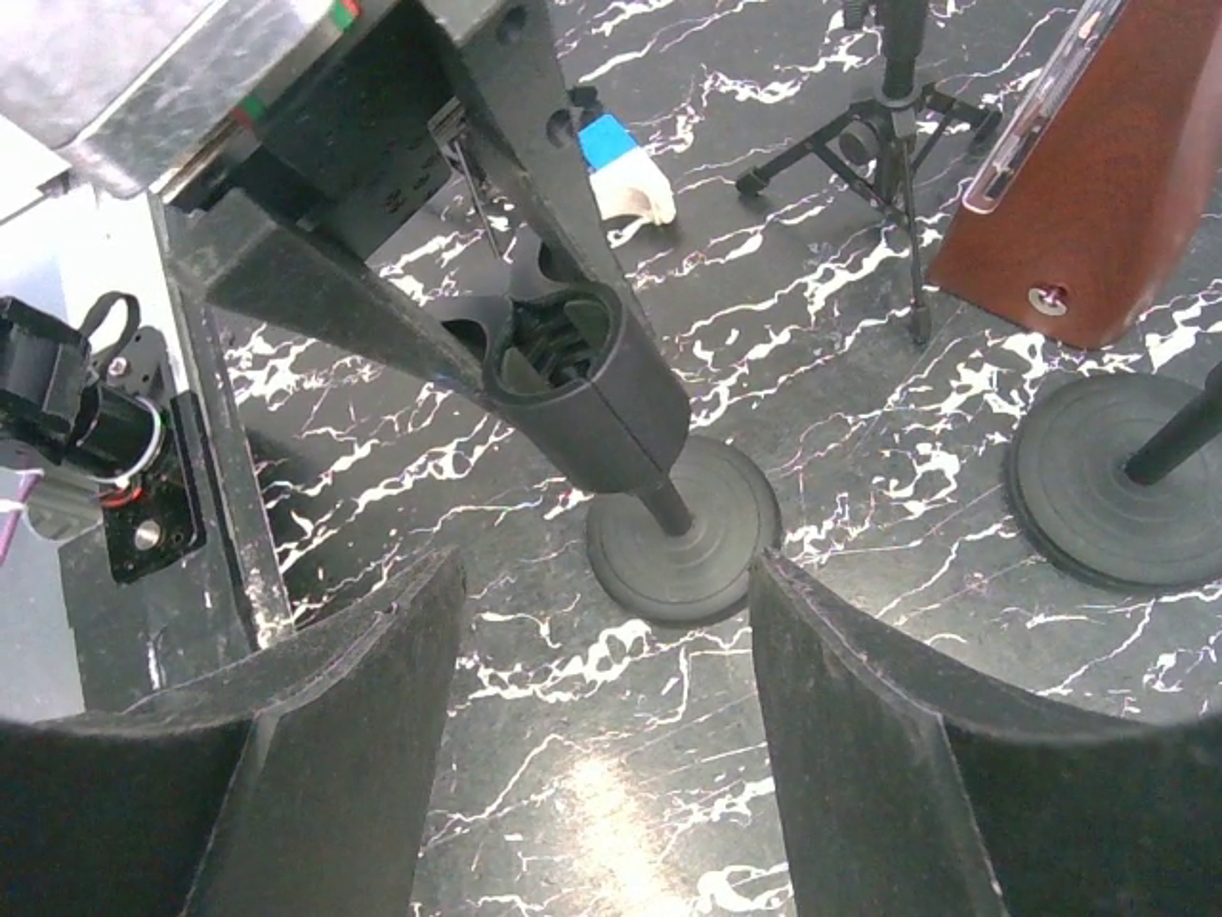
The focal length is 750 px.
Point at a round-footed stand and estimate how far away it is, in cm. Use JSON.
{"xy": [680, 581], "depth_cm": 41.7}
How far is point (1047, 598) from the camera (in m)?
0.37
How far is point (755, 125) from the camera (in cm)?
50.8
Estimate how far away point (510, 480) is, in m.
0.46
